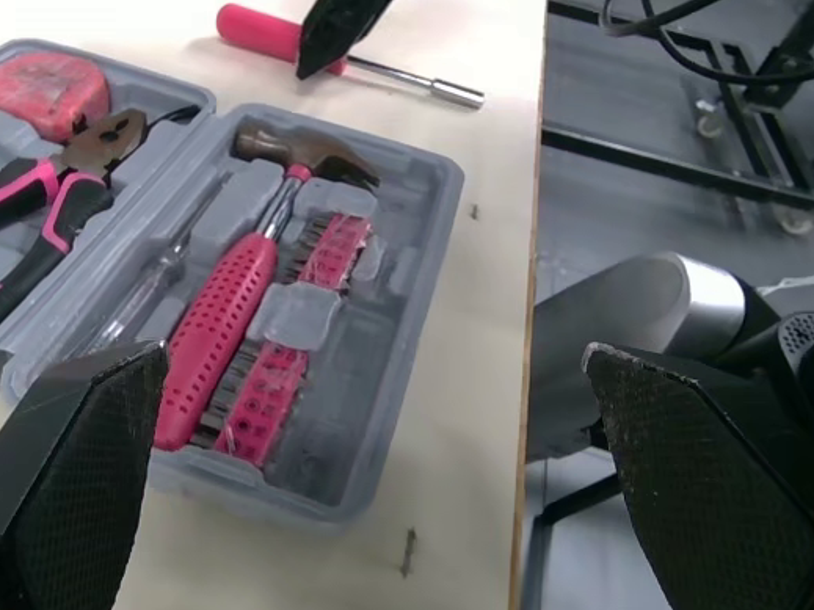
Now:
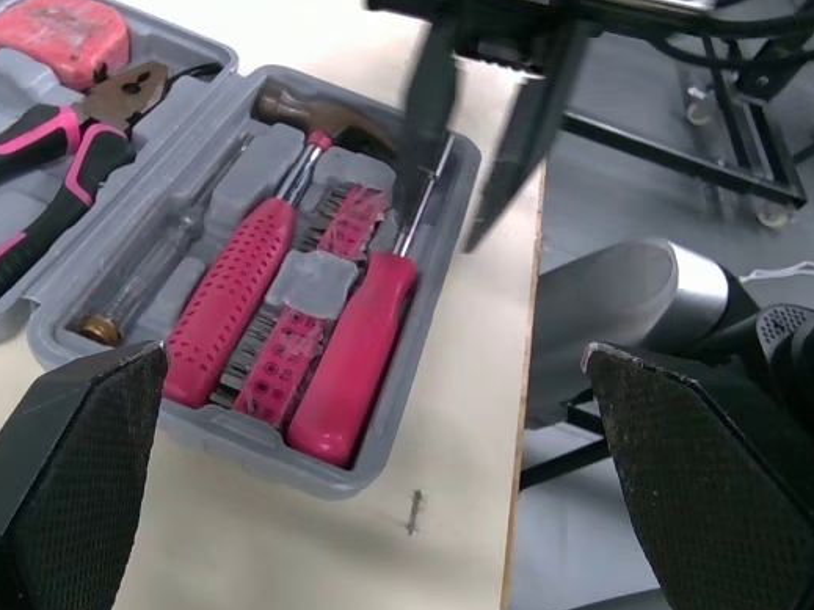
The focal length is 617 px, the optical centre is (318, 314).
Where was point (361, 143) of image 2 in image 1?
[341, 172]
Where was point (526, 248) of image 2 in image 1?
[518, 266]
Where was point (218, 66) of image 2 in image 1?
[196, 109]
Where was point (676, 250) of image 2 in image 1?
[686, 263]
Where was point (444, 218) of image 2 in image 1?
[428, 241]
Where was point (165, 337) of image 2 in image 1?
hidden
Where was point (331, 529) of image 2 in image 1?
[320, 571]
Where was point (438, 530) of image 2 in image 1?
[434, 572]
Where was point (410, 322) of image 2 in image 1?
[396, 348]
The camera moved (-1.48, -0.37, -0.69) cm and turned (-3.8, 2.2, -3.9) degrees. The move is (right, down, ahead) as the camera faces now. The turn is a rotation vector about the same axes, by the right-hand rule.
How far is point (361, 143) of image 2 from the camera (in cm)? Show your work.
Same point in image 1: (341, 172)
Lens distortion: small
Corrected for the turn = (341, 172) rotated by (3.8, -2.2, 3.9) degrees = (329, 130)
Shift in x = 329 - 361 = -32 px
Pixels from centre = 329 - 318 = 11 px
Depth = (focal length * move right - pixels from centre * move ahead) / shift = (617 * (-1.48) - 11 * (-0.69)) / (-32) = (-913.16 - (-7.59)) / (-32) = -905.57 / (-32) = 28.3 cm
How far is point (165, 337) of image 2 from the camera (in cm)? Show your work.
Same point in image 1: hidden, so can't triangulate
Depth by eye: about 20.7 cm
